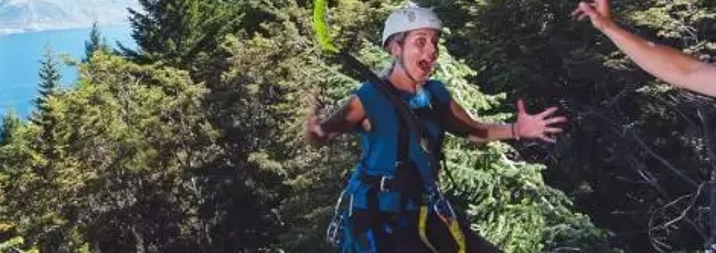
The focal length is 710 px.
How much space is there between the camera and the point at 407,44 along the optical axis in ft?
13.5

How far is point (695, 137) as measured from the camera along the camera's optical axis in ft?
51.5

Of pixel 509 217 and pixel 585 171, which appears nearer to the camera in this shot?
pixel 509 217

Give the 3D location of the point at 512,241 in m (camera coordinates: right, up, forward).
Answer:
(1.88, -1.47, 9.90)

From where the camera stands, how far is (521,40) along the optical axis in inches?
768

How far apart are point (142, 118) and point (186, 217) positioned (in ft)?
13.9

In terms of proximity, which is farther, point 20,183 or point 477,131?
point 20,183

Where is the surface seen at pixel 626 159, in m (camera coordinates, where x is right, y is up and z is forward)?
(5.57, -0.68, 17.18)

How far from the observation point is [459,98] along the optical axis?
9.25 m

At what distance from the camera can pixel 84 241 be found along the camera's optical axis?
21255 mm

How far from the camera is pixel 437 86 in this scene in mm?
4405

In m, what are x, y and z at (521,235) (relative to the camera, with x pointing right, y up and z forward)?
(1.97, -1.38, 9.84)

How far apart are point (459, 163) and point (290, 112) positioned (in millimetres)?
12261

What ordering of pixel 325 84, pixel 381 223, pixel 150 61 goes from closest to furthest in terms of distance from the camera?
pixel 381 223 < pixel 325 84 < pixel 150 61

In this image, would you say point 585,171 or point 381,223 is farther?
point 585,171

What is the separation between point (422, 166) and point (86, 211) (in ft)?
65.9

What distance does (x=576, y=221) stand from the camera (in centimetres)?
979

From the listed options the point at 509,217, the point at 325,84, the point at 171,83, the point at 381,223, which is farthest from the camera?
the point at 171,83

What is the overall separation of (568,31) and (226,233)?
13.6 metres

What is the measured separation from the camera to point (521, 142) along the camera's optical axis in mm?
17551

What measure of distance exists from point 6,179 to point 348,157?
36.7ft

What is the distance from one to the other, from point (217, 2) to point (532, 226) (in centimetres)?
2562

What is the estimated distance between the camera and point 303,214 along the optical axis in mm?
21227
